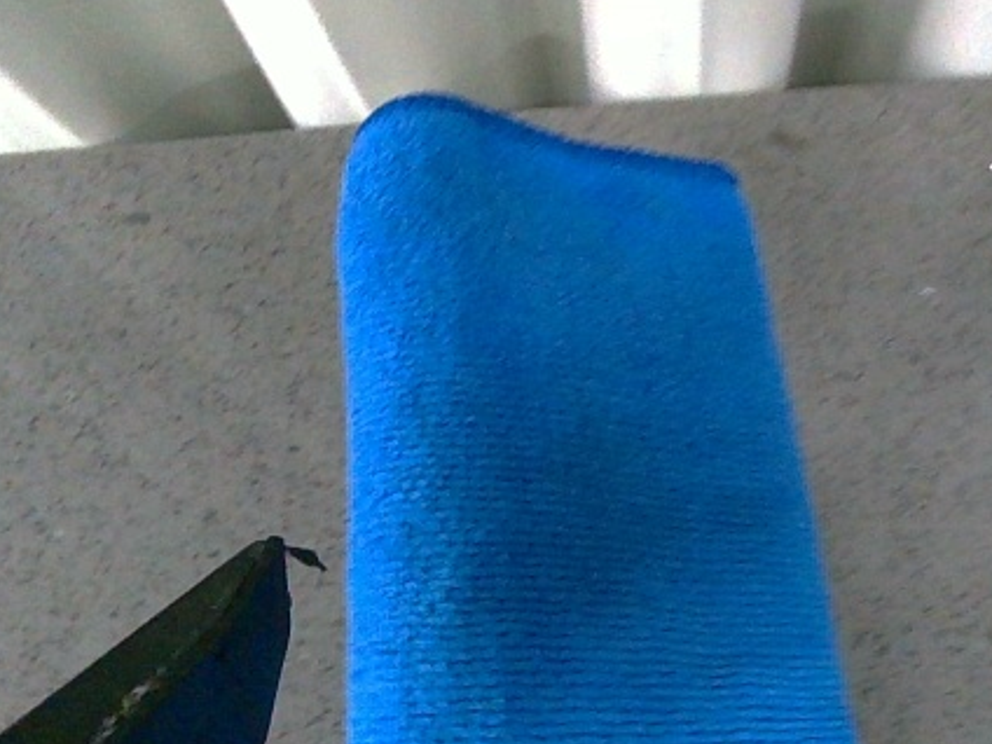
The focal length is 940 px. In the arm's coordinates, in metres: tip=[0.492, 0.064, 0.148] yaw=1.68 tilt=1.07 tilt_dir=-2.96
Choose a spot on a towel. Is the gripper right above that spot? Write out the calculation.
Towel: at (600, 721)
Spot straight below the gripper: (664, 734)
Offset right in the picture ≈ -0.012 m
Offset up in the picture ≈ 0.001 m
Picture right, in the arm's axes = (cos(yaw), sin(yaw)) = (cos(1.68), sin(1.68)) = (-0.109, 0.994)
Picture up, in the arm's axes = (-sin(yaw), cos(yaw)) = (-0.994, -0.109)
Move = offset right × picture right + offset up × picture up = -0.012 × (-0.109, 0.994) + 0.001 × (-0.994, -0.109) = (0.000, -0.012) m
New position = tip + move = (0.492, 0.064) + (0.000, -0.012) = (0.492, 0.052) m
Length of the move = √(0.000² + (-0.012)²) = 0.012 m
Lined up (within 0.02 m)? 0.012 < 0.02, so yes
